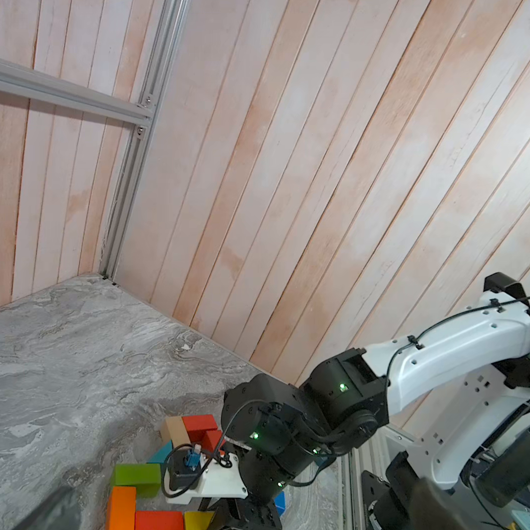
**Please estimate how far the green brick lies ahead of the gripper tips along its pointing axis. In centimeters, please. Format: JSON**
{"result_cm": 23.5}

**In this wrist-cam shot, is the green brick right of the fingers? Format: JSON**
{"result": false}

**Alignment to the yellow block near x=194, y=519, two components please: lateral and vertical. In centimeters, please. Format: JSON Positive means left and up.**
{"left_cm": 6.3, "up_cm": -33.6}

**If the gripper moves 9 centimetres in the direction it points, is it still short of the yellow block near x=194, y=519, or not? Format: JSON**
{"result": true}

